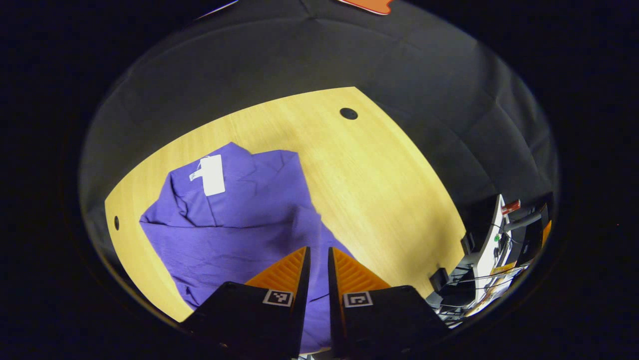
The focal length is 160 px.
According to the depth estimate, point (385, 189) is 30 cm from the camera.
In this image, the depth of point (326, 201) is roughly 28 cm.
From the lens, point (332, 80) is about 39 cm away.
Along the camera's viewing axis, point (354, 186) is 30 cm out.
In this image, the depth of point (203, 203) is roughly 23 cm.
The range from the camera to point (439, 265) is 26 cm.
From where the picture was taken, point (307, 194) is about 27 cm away.
